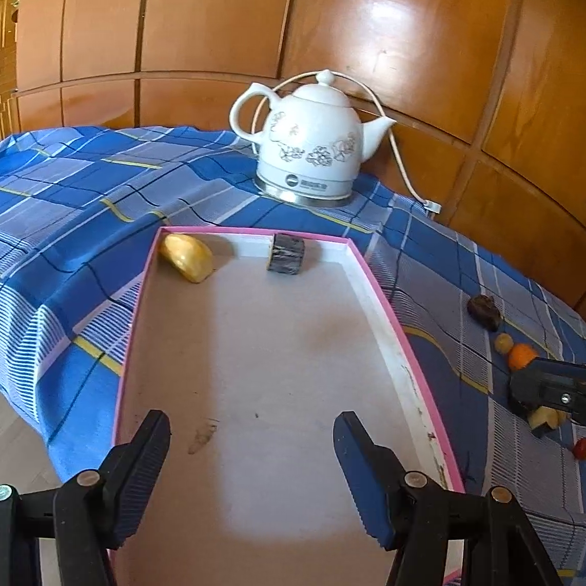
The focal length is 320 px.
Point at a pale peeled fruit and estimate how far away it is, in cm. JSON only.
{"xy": [182, 251], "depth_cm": 25.4}
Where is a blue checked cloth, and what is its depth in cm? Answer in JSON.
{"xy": [35, 248], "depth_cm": 26.2}
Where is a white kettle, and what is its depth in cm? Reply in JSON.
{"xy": [314, 142], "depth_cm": 34.7}
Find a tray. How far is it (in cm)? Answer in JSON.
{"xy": [251, 540], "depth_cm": 14.1}
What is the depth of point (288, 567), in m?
0.132
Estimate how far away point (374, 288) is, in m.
0.254
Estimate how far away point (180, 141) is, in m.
0.572
